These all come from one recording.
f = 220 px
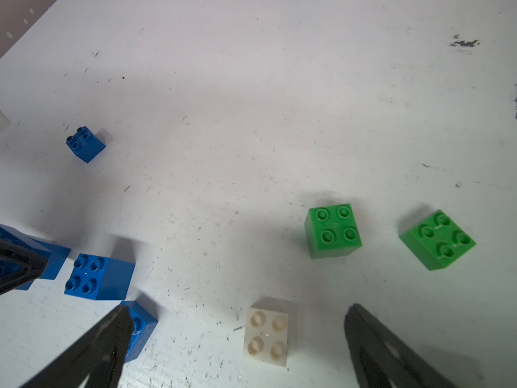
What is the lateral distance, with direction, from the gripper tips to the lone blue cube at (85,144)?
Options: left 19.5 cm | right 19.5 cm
left 19.5 cm
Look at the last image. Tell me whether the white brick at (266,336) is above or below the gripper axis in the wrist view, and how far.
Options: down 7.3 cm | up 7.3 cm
down 7.3 cm
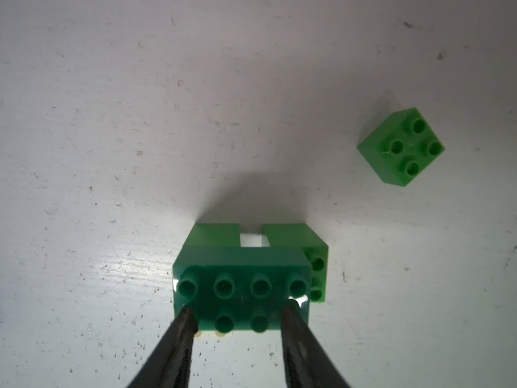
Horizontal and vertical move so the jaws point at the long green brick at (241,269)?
right 0.1 cm; up 1.7 cm
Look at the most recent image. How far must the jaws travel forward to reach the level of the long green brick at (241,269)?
0.9 cm
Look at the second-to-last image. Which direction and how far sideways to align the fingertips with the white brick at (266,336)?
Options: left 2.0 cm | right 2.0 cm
right 2.0 cm
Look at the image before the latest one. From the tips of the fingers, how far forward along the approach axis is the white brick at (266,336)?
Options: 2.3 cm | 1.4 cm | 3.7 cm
3.7 cm
